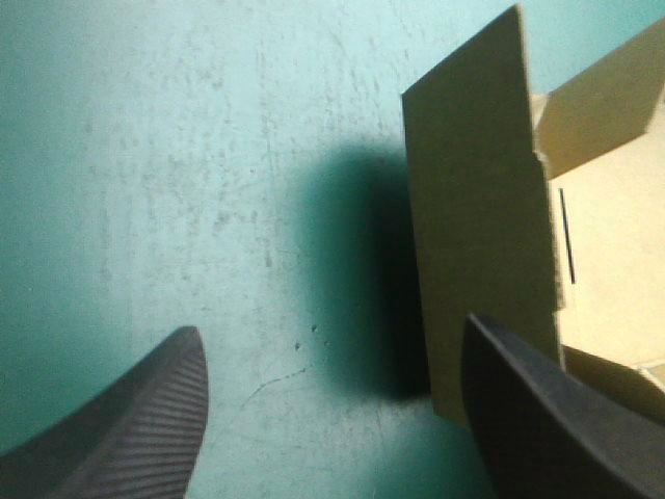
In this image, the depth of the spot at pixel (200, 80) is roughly 26.9 centimetres.
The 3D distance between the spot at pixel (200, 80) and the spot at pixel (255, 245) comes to 9.1 centimetres.
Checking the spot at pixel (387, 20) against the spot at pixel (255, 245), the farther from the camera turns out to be the spot at pixel (387, 20).
